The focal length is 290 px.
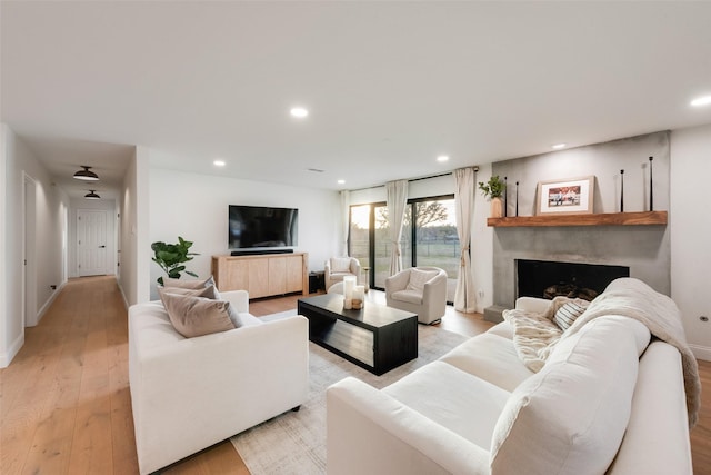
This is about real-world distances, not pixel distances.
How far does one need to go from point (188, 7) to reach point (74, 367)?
10.6ft

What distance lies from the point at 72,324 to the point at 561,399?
5.56 meters

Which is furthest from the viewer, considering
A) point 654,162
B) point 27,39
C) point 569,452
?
point 654,162

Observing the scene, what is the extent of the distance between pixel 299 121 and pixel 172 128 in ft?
4.41

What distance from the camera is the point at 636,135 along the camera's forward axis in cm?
319

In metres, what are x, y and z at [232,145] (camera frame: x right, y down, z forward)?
(-1.50, -1.13, 3.55)

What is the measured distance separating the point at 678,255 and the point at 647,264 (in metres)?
0.25

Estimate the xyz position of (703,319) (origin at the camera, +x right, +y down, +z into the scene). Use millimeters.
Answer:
(3471, 819, 2902)

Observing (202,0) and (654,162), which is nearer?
(202,0)

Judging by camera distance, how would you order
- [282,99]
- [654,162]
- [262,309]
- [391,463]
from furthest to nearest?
[262,309]
[654,162]
[282,99]
[391,463]

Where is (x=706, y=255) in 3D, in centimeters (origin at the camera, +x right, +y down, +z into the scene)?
(346, 18, 288)

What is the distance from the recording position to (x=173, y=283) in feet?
8.00

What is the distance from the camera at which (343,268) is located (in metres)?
6.20

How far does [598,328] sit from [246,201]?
5730 millimetres

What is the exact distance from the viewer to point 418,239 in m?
5.66

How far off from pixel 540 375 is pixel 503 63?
6.09 ft

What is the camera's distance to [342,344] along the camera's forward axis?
315cm

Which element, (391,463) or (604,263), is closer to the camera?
(391,463)

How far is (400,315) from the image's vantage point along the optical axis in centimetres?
293

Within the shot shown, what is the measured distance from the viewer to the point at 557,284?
12.8 ft

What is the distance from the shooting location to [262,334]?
1822 millimetres

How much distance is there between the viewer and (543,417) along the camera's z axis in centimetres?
67

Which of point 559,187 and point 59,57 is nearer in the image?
point 59,57
